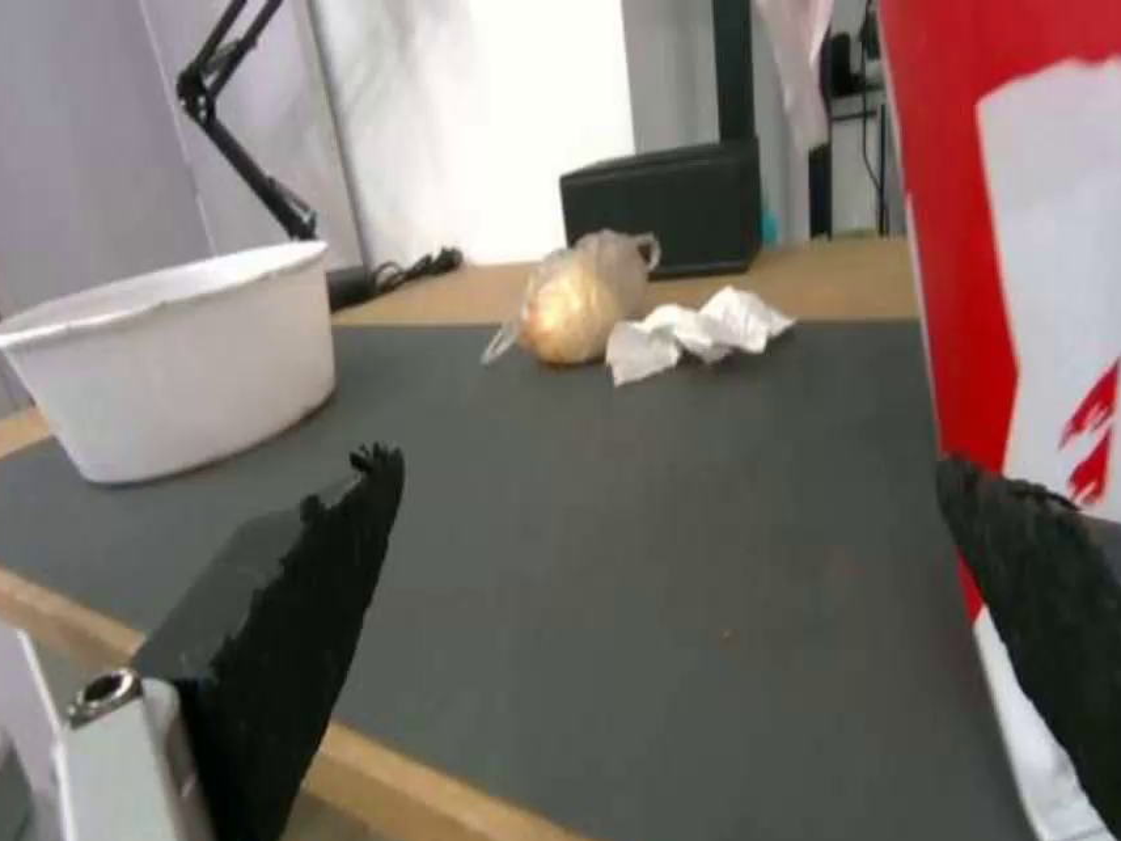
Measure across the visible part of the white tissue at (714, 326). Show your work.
Real span: about 12.6 cm
Endpoints: (607, 351), (778, 312)
Span in pixels = sqrt((778 - 607)^2 + (351 - 312)^2) = 175 px
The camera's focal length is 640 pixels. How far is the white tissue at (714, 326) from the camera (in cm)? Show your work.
Distance from the camera = focal length * real span / span in pixels = 640 * 12.6 / 175 = 46.1 cm
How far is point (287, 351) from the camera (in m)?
0.47
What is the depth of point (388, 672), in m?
0.24
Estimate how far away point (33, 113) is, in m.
0.97
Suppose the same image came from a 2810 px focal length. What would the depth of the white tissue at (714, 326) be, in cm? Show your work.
Distance from the camera = focal length * real span / span in pixels = 2810 * 12.6 / 175 = 202.3 cm
